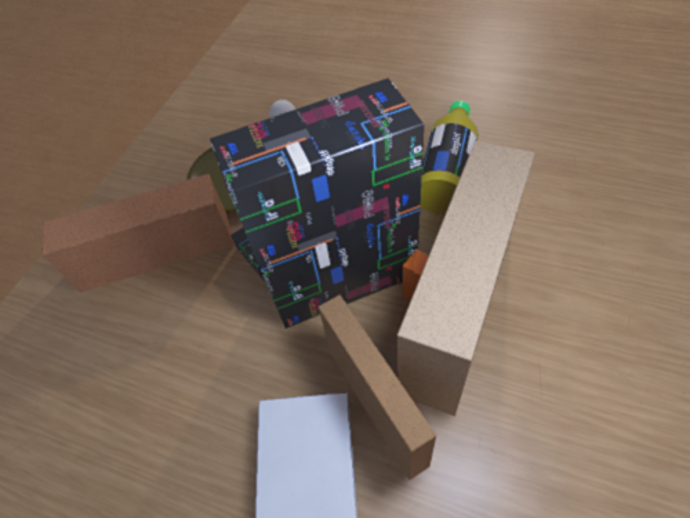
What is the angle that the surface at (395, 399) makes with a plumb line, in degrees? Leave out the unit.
90
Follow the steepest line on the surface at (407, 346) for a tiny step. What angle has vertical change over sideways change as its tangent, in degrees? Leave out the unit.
89
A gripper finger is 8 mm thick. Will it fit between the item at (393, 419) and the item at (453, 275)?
yes
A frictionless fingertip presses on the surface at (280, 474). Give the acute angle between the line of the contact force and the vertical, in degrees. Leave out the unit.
0
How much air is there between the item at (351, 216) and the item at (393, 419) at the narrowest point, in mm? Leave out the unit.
49
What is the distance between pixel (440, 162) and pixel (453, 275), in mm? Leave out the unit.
237
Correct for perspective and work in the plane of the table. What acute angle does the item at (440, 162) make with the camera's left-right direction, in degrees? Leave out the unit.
74
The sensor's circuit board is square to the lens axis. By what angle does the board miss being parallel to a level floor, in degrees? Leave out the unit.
35
